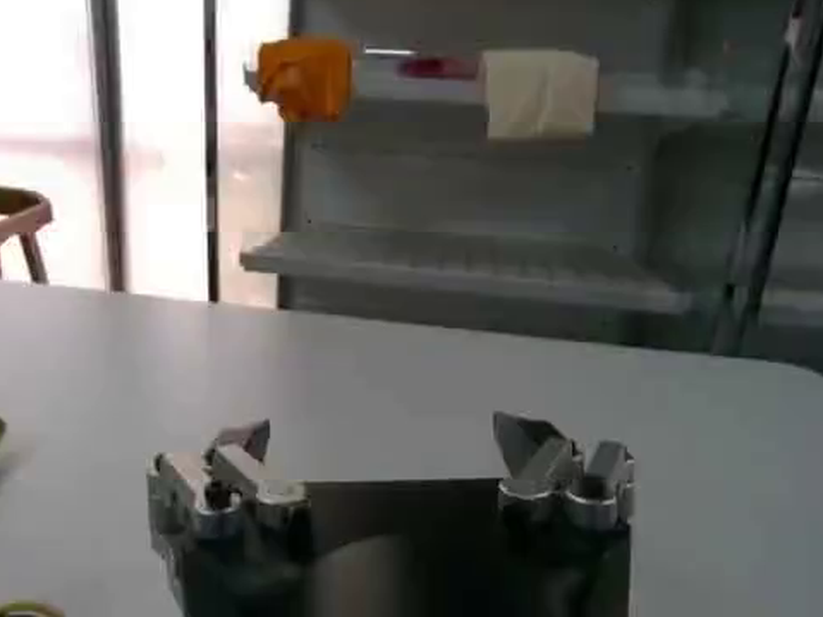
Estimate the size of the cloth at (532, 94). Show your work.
Real size ≈ 19.5 cm
Edge pixels: (487, 94), (597, 94)
Size in the image = 597 - 487 = 110 px
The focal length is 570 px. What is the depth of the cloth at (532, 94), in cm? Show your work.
Depth = focal length · real size / size in the image = 570 · 19.5 / 110 = 101.0 cm
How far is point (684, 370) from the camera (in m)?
0.535
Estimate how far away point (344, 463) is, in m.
0.351
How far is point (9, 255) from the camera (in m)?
2.039
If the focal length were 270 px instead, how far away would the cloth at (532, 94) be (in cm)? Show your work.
Depth = focal length · real size / size in the image = 270 · 19.5 / 110 = 47.9 cm
